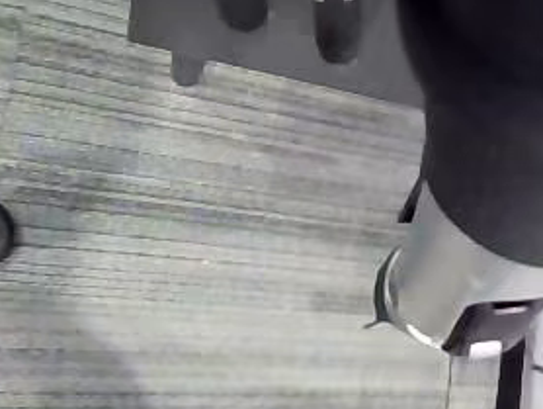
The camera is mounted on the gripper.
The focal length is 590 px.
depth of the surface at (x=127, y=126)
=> 23.6 inches.
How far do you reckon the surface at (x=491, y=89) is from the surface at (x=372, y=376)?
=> 25.4 inches.
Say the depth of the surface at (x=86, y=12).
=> 23.1 inches.
